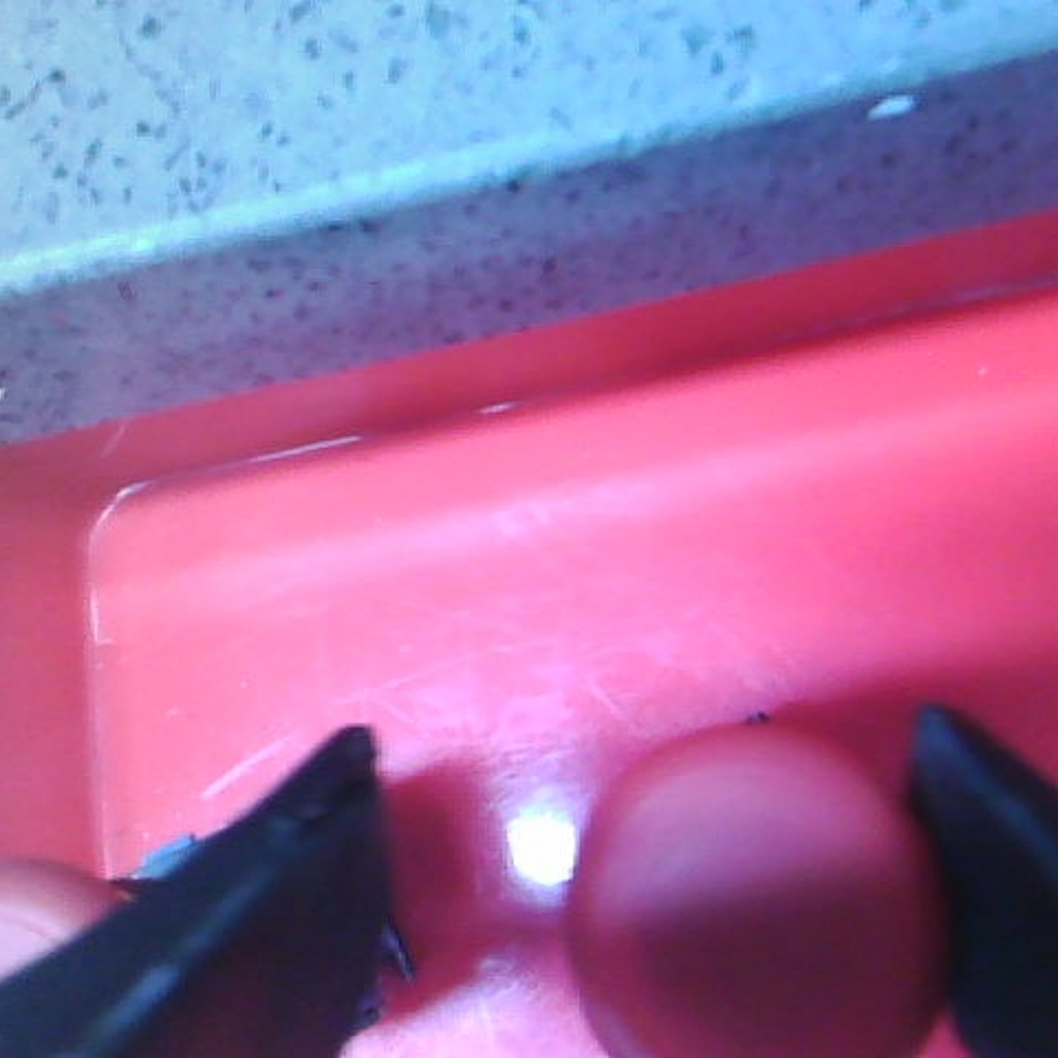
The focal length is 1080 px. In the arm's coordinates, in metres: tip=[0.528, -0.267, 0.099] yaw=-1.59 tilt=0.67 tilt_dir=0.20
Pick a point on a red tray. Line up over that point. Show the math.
Red tray: at (713, 530)
Spot straight below the gripper: (659, 799)
Offset right in the image ≈ 0.000 m
Offset up in the image ≈ 0.047 m
Image right, in the arm's axes = (cos(yaw), sin(yaw)) = (cos(-1.59), sin(-1.59)) = (-0.019, -1.000)
Image up, in the arm's axes = (-sin(yaw), cos(yaw)) = (1.000, -0.019)
Move = offset right × image right + offset up × image up = 0.000 × (-0.019, -1.000) + 0.047 × (1.000, -0.019) = (0.047, -0.001) m
Goal = tip + move = (0.528, -0.267) + (0.047, -0.001) = (0.575, -0.268) m
Length of the move = √(0.047² + (-0.001)²) = 0.047 m
Lined up before moving (within 0.02 m)? 0.047 ≥ 0.02, so no
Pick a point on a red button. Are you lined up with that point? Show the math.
Red button: at (757, 895)
Spot straight below the gripper: (659, 799)
Offset right in the image ≈ 0.011 m
Offset up in the image ≈ -0.009 m
Image right, in the arm's axes = (cos(yaw), sin(yaw)) = (cos(-1.59), sin(-1.59)) = (-0.019, -1.000)
Image up, in the arm's axes = (-sin(yaw), cos(yaw)) = (1.000, -0.019)
Move = offset right × image right + offset up × image up = 0.011 × (-0.019, -1.000) + (-0.009) × (1.000, -0.019) = (-0.009, -0.011) m
Goal = tip + move = (0.528, -0.267) + (-0.009, -0.011) = (0.519, -0.278) m
Length of the move = √((-0.009)² + (-0.011)²) = 0.014 m
Lined up (within 0.02 m)? 0.014 < 0.02, so yes
